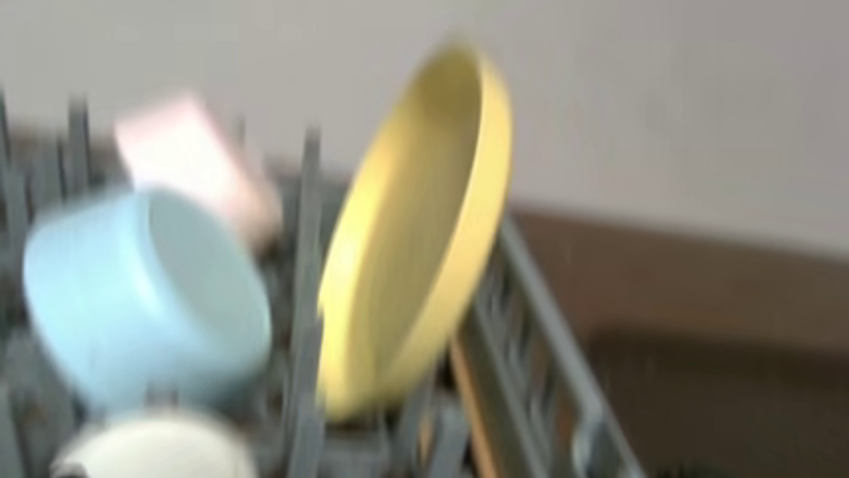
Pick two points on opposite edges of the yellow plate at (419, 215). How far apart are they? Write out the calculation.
Real size ≈ 16.3 cm
Opposite edges: (343, 417), (482, 58)
Apparent size = sqrt((482 - 343)^2 + (417 - 58)^2) = 385 px
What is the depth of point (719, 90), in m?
0.584
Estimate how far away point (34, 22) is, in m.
0.558
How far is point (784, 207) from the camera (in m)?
0.644
